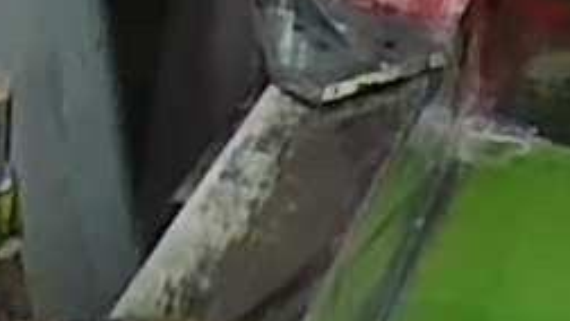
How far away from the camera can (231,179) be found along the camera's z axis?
0.843 ft

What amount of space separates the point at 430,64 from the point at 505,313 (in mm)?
55

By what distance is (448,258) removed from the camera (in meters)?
0.305

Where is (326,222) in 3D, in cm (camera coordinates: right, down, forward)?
(0.7, 1.1, 24.6)

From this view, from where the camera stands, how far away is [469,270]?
0.303m

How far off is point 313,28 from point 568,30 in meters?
0.074

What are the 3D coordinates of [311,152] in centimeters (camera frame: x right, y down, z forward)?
(0.5, -0.1, 26.7)

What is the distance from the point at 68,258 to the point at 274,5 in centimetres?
26.0

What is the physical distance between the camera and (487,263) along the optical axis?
0.307m

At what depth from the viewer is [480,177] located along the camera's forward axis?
1.115 feet

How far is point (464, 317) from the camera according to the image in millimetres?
292

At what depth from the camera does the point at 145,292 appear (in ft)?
0.745

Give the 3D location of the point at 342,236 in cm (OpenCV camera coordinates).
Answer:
(1.0, 1.3, 24.4)

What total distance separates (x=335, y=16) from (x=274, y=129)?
0.116ft

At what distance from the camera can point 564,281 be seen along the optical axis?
30.6 centimetres

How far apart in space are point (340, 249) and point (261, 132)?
3.9cm

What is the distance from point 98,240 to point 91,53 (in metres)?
0.082

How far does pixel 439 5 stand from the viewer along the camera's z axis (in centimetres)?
32.5
